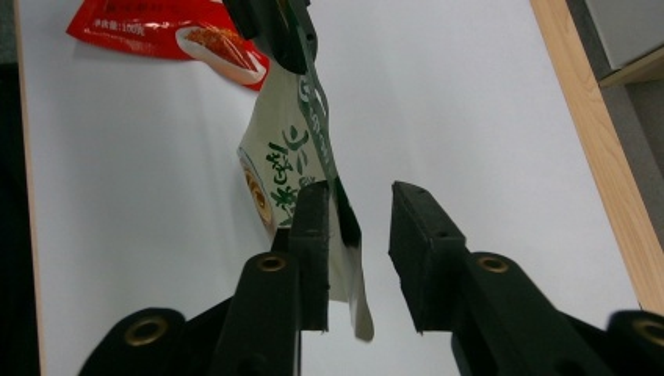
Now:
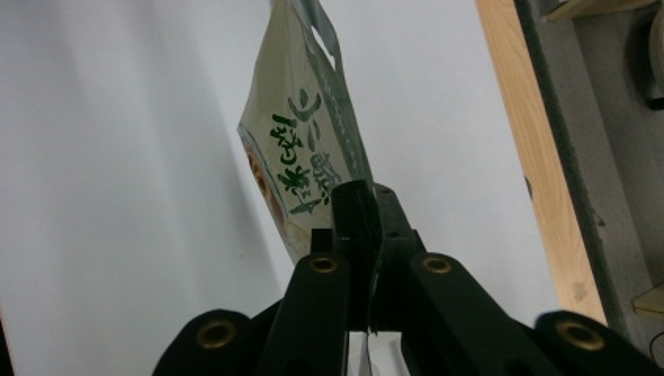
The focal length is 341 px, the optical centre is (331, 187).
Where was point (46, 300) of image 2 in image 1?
out of view
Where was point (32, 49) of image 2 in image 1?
[121, 173]
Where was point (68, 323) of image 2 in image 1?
out of view
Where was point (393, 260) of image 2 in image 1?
on the gripper
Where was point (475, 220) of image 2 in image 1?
hidden
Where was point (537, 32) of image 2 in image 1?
hidden
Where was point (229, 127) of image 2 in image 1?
hidden
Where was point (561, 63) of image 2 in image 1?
[617, 130]
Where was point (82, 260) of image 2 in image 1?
out of view
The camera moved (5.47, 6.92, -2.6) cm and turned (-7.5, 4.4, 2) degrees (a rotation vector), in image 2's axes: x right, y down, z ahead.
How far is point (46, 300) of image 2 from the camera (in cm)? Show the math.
In image 1: out of view, so can't triangulate
Estimated depth ≈ 24.3 cm
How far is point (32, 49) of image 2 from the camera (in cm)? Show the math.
In image 1: (121, 173)
Lens distortion: small
Corrected for the turn = (121, 173) rotated by (7.5, -4.4, -2) degrees = (79, 134)
Parallax in y = 134 - 49 = 85 px
Pixels from centre = 134 - 187 = -53 px
Depth = (focal length * move down - pixels from centre * move ahead) / parallax = (341 * 6.92 - (-53) * (-2.6)) / 85 = (2359.72 - 137.8) / 85 = 2221.92 / 85 = 26.1 cm
